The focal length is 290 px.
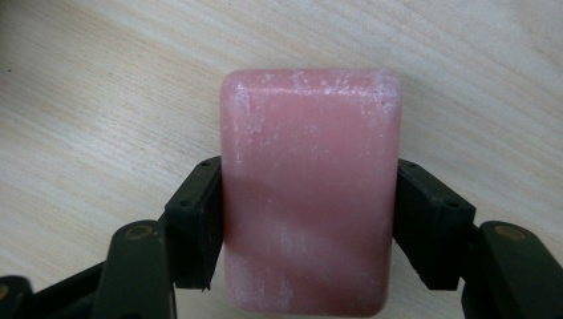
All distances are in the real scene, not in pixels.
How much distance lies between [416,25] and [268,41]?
0.172 feet

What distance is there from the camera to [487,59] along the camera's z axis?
0.330 feet

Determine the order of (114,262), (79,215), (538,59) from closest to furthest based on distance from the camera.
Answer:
(114,262) < (538,59) < (79,215)

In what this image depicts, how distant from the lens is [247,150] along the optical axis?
0.243 feet

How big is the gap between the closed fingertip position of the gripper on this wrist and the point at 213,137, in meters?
0.039

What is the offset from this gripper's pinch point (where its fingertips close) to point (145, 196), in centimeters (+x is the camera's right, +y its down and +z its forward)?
(-6.5, 0.9, 0.7)

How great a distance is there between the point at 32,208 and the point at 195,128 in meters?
0.083

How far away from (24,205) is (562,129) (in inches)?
8.48

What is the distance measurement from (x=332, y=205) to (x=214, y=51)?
0.241 ft

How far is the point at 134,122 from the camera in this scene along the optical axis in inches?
4.53

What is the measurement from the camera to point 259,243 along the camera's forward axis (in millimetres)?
77

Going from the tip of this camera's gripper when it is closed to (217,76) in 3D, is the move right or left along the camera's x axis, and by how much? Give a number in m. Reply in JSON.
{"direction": "left", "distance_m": 0.033}

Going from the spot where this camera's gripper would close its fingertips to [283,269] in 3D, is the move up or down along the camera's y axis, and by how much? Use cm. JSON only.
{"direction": "down", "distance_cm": 2.3}

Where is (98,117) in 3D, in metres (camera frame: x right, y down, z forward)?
(-0.074, -0.017, 0.116)

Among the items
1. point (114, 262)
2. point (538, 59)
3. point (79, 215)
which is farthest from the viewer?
point (79, 215)

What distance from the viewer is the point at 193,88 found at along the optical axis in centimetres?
11.1

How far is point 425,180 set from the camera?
7.8cm

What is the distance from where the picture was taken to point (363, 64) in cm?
10.5

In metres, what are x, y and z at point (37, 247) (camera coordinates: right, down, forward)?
(-0.108, 0.040, 0.128)

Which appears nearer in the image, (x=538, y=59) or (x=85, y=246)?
(x=538, y=59)

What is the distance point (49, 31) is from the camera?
0.112 metres

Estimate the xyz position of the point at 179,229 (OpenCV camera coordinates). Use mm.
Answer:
(-24, 17, 69)

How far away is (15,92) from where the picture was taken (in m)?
0.117

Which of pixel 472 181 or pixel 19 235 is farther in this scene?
pixel 19 235

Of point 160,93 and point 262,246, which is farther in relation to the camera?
point 160,93
